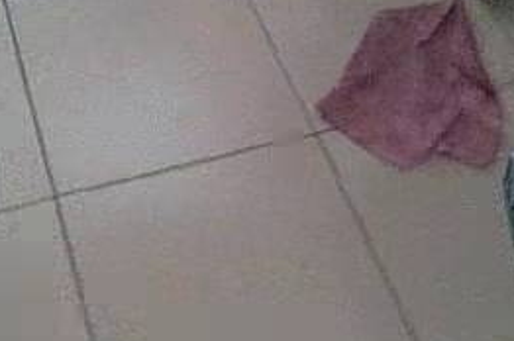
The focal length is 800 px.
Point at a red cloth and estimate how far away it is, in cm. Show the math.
Location: (418, 87)
Opposite edges: (319, 108), (491, 78)
Span in pixels = √((491 - 319)² + (108 - 78)²) = 175 px
Physical span ≈ 20.9 cm
Depth = focal length × physical span / span in pixels = 800 × 20.9 / 175 = 95.5 cm
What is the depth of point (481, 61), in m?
0.948
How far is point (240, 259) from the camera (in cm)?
79.5
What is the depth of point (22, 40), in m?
0.925
